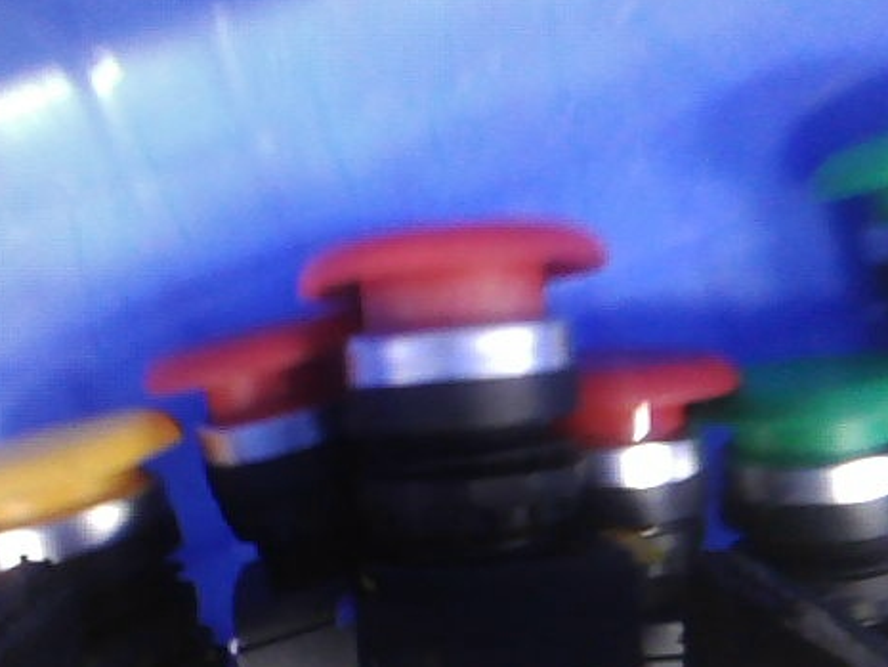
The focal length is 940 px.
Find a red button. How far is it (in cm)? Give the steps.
Pixel: (476, 272)
Opposite edges: (302, 289), (603, 263)
Size in pixels = sqrt((603 - 302)^2 + (289 - 263)^2) = 302 px
Physical size: about 3.7 cm
Depth = focal length * physical size / size in pixels = 940 * 3.7 / 302 = 11.5 cm
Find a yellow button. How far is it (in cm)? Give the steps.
Pixel: (35, 478)
Opposite edges: (35, 435), (61, 515)
Size in pixels = sqrt((61 - 35)^2 + (515 - 435)^2) = 84 px
Physical size: about 1.1 cm
Depth = focal length * physical size / size in pixels = 940 * 1.1 / 84 = 12.3 cm
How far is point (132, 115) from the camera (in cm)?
15.2
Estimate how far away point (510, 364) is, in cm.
10.8
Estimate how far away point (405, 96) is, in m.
0.155
